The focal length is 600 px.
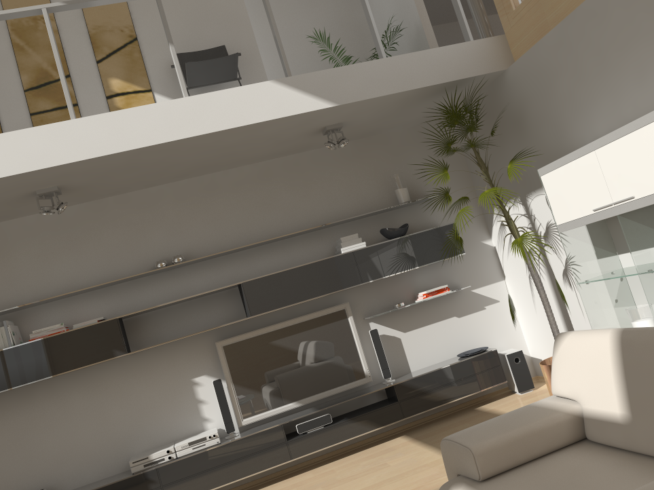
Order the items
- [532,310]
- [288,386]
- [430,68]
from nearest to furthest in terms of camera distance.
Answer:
[430,68] → [288,386] → [532,310]

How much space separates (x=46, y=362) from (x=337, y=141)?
2897mm

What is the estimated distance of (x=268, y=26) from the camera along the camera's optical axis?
696cm

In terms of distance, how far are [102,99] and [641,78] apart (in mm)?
4249

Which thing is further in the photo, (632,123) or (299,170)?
(299,170)

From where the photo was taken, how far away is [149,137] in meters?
4.25

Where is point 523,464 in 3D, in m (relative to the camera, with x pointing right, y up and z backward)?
(0.80, -0.89, -2.46)

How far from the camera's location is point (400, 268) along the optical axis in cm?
534

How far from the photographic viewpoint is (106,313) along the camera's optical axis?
5031 mm

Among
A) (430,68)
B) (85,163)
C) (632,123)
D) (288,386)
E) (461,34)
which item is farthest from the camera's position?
(461,34)

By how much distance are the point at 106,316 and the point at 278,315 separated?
4.74ft

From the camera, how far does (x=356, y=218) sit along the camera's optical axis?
550 centimetres

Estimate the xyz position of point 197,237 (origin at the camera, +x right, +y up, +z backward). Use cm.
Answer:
(-114, 7, -530)

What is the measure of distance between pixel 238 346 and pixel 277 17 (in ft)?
13.1

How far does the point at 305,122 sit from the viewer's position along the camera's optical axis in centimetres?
478

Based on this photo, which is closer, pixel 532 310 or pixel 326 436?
pixel 326 436

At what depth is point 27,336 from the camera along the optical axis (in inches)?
192

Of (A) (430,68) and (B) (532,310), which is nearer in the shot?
(A) (430,68)

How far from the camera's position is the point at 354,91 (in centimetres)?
465

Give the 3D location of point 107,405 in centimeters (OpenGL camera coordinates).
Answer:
(-179, -131, -492)

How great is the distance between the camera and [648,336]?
218cm

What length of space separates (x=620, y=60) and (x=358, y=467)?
3435 mm

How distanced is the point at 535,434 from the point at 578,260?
2.11 metres
